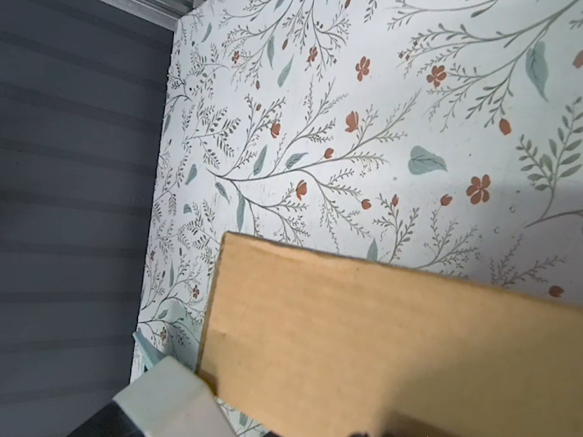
- sensor-to-surface at [62, 152] distance: 0.627 m
- viewer distance to the surface at [436, 182]: 0.267 m
- measured depth of the surface at [161, 162]: 0.644 m
- deeper object, the surface at [65, 213] vs the surface at [377, 333]: the surface at [65, 213]
- depth offset the surface at [12, 125] relative to the surface at [566, 26]: 0.393 m
- distance from the surface at [377, 333] to the surface at [566, 26]: 0.206 m
- the surface at [436, 182] distance from the surface at [65, 213]: 0.522 m
